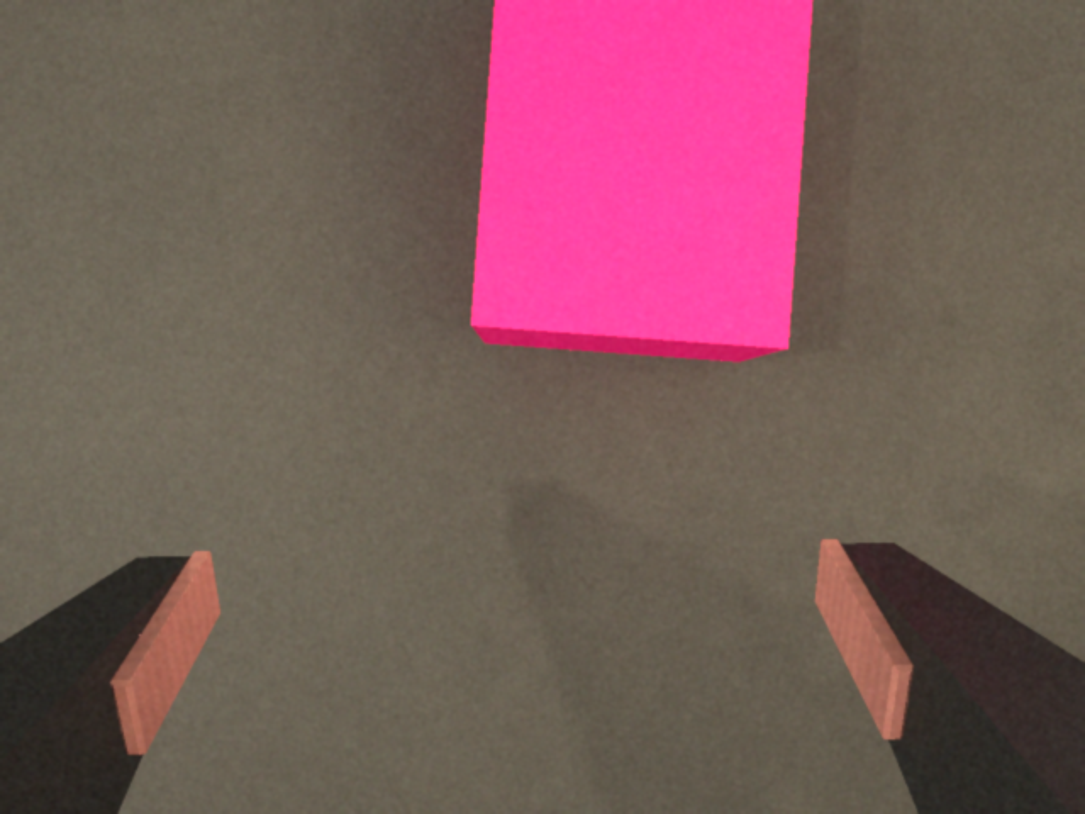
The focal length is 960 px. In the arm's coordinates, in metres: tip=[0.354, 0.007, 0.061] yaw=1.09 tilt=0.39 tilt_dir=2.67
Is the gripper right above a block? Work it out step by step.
Block: pixel (641, 175)
Where the gripper would land: (528, 504)
Error right in the picture ≈ 0.021 m
Error up in the picture ≈ 0.063 m
Picture right, in the arm's axes = (cos(yaw), sin(yaw)) = (cos(1.09), sin(1.09)) = (0.462, 0.887)
Picture up, in the arm's axes = (-sin(yaw), cos(yaw)) = (-0.887, 0.462)
Move = error right * picture right + error up * picture up = 0.021 * (0.462, 0.887) + 0.063 * (-0.887, 0.462) = (-0.046, 0.048) m
Goal = tip + move = (0.354, 0.007) + (-0.046, 0.048) = (0.308, 0.055) m
Distance to move = sqrt((-0.046)^2 + 0.048^2) = 0.066 m
Lined up (within 0.02 m)? 0.066 >= 0.02, so no
